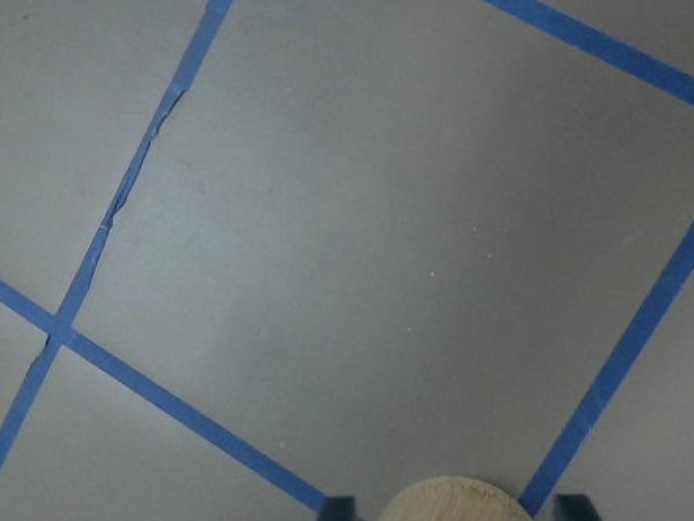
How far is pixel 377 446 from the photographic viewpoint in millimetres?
334

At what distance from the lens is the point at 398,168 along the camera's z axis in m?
0.33

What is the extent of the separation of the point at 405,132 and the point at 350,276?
0.07 m

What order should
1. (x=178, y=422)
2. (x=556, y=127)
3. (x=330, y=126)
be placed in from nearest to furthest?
1. (x=556, y=127)
2. (x=330, y=126)
3. (x=178, y=422)

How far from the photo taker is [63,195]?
37.8cm

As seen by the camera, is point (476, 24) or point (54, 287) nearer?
point (476, 24)

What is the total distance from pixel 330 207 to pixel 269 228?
0.03 meters

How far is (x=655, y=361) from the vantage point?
0.30 m

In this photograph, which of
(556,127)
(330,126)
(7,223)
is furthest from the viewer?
(7,223)

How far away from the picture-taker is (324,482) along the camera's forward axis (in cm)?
34.2

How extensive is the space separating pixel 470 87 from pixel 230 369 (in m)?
0.17

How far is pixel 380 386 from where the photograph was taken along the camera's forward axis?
333 mm

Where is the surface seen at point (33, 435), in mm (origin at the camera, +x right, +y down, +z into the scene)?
(-161, 91, 388)

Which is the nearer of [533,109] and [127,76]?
[533,109]

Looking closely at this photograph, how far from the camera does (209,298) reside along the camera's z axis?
0.36 metres

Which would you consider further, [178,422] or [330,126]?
[178,422]

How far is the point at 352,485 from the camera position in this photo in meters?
0.34

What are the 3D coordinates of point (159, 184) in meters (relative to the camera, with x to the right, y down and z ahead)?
(-0.090, -0.037, 0.362)

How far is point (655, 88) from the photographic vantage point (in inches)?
11.58

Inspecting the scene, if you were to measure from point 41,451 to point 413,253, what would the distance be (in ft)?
0.73

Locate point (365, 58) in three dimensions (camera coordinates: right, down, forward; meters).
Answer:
(0.008, -0.091, 0.330)

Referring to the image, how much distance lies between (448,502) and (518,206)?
128 millimetres
